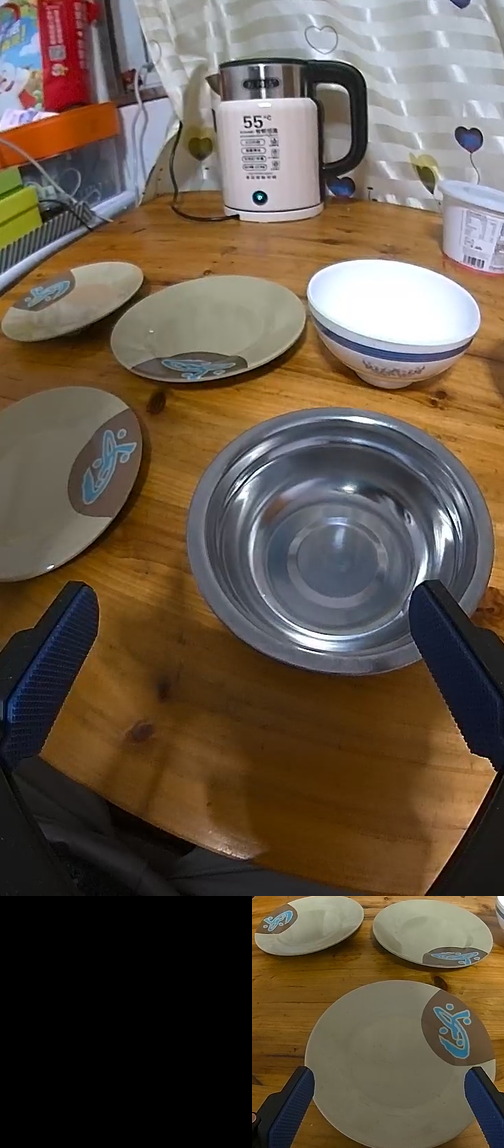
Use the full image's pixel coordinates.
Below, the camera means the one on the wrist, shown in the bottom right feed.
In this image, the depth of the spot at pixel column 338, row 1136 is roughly 156 millimetres.
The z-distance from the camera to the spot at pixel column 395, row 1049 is 191 millimetres.
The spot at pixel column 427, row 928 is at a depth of 281 millimetres.
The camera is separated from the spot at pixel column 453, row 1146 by 148 millimetres.
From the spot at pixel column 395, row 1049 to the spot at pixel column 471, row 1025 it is 69 millimetres.
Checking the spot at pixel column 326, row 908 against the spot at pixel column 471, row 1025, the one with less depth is the spot at pixel column 471, row 1025.
